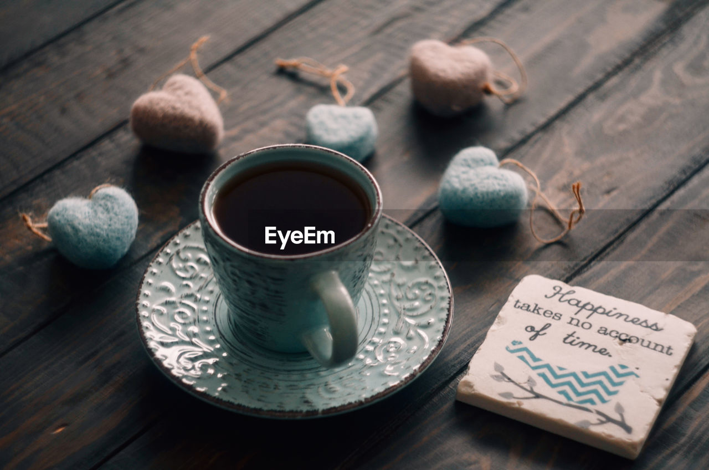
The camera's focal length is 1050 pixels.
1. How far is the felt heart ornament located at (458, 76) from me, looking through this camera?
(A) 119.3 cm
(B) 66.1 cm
(B) 66.1 cm
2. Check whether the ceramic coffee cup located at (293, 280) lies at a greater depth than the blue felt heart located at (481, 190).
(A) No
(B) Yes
(A) No
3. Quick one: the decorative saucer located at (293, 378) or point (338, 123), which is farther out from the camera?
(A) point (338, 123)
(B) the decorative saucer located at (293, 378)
(A) point (338, 123)
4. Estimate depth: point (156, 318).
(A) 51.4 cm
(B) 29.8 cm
(A) 51.4 cm
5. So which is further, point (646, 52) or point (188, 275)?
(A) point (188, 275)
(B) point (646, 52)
(B) point (646, 52)
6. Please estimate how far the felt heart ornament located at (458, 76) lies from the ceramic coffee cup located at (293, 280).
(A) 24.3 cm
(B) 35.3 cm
(A) 24.3 cm
